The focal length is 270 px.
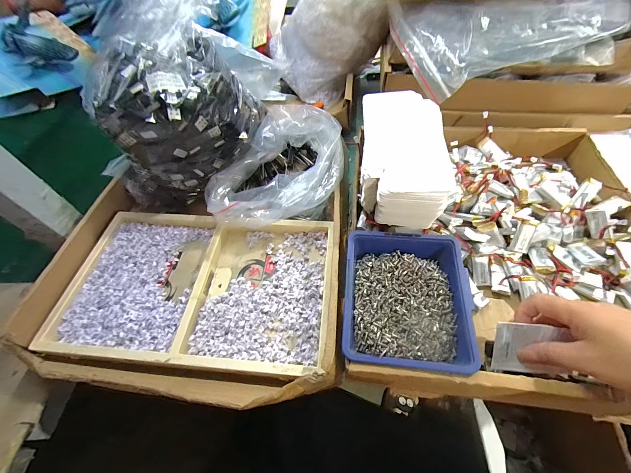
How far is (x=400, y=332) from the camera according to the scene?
0.281m

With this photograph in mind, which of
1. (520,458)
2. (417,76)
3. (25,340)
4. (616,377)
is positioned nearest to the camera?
(616,377)

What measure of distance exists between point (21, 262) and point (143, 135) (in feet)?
1.004

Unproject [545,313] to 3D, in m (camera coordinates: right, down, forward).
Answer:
(0.212, 0.071, 0.251)

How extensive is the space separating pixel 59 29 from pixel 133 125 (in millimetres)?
840

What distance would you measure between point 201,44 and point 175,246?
0.267m

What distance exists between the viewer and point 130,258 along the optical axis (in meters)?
0.361

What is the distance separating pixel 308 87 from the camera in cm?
57.0

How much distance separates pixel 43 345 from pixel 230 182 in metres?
0.289

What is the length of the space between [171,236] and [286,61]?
444 millimetres

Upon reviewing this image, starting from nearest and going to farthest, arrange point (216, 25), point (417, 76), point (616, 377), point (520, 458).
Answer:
point (616, 377) < point (417, 76) < point (216, 25) < point (520, 458)

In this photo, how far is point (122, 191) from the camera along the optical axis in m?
0.421

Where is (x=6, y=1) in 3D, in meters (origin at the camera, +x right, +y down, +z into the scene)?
(-1.049, -0.799, 0.928)

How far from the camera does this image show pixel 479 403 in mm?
585

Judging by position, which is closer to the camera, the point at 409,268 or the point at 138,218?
the point at 409,268

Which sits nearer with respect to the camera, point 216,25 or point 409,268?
point 409,268

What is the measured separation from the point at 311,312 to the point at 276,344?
0.052 m

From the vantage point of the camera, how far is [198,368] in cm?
28.5

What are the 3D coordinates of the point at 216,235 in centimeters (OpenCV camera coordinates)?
(-13.7, -0.2, 37.7)

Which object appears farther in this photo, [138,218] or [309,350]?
[138,218]

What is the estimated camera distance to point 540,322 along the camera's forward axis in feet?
0.879

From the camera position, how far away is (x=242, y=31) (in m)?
0.638

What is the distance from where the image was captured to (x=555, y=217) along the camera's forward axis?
349 mm
